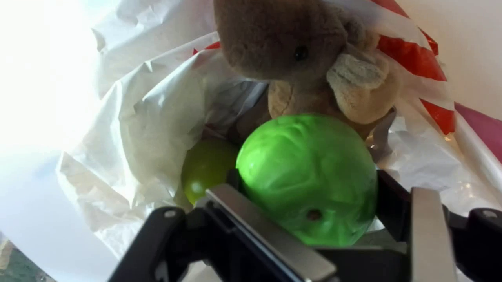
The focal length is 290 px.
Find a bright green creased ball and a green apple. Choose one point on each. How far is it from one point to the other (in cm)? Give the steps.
Bright green creased ball: at (306, 165), depth ≈ 12.8 cm
Green apple: at (211, 156), depth ≈ 23.6 cm
Offset in the image plane ≈ 5.7 cm
Depth offset = 23.6 - 12.8 = 10.8 cm
Distance = √(offset in the image plane² + depth offset²) = √(5.7² + 10.8²) = 12.2 cm
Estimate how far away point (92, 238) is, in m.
0.35
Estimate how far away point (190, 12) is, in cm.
18.7
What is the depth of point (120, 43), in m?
0.19
